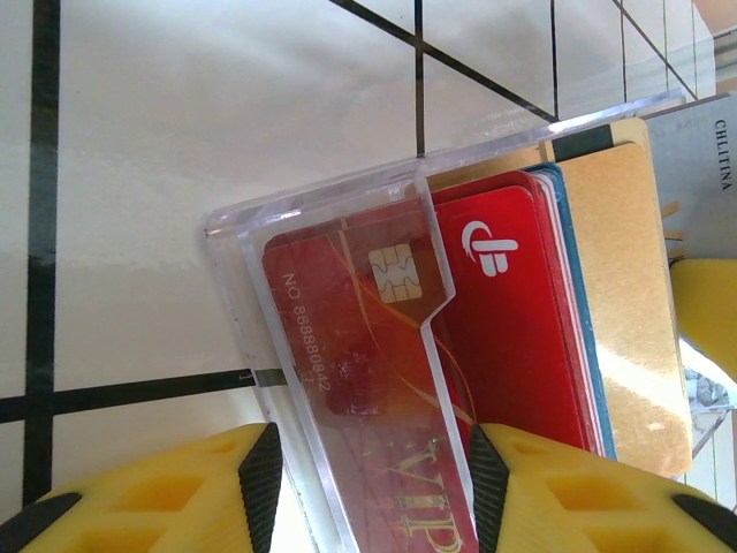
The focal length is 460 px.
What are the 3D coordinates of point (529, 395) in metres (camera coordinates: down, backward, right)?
(0.022, -0.084, 0.030)

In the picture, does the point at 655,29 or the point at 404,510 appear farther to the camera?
the point at 655,29

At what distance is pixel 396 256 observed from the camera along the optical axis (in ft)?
0.263

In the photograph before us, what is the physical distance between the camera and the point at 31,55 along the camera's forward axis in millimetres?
77

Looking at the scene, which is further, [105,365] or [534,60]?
[534,60]

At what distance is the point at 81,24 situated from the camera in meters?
0.082

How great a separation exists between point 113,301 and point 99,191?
0.067 feet

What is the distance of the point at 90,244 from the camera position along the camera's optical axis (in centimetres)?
8.2

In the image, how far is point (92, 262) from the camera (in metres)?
0.082

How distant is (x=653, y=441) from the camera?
0.357 feet

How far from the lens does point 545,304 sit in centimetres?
7.9

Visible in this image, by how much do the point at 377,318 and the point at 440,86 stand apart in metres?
0.104

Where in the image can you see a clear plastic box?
(346, 230)

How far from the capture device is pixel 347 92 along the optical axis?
12.6 centimetres

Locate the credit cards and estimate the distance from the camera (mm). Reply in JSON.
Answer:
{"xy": [507, 334], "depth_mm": 82}

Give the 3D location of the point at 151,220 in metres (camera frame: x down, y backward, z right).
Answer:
(-0.012, -0.089, -0.042)

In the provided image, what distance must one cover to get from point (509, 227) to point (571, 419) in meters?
0.037

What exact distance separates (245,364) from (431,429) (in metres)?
0.043
